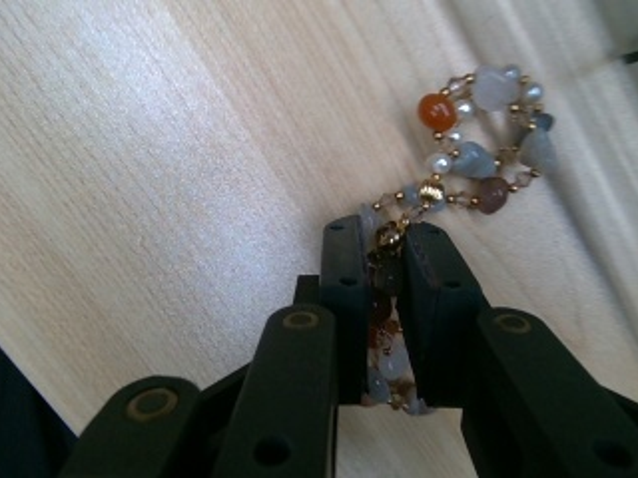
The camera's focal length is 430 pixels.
[request] From this vantage point, how far off is the spot at (114, 351)? I need it in centimetres.
[reply] 12.1
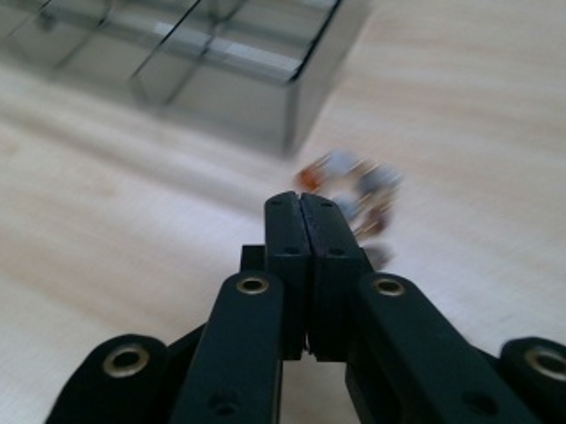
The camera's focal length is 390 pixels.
[request] From this vantage point, how far off is the spot at (151, 53)? I need it in centimetres.
[reply] 18.0
